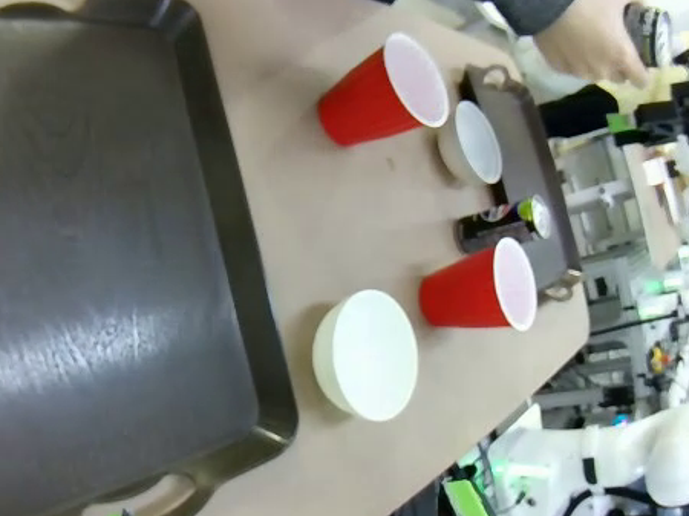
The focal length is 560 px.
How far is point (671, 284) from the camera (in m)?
2.013
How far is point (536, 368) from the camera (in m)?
0.791
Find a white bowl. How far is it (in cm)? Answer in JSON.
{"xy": [369, 354], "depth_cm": 46.6}
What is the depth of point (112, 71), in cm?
39.8
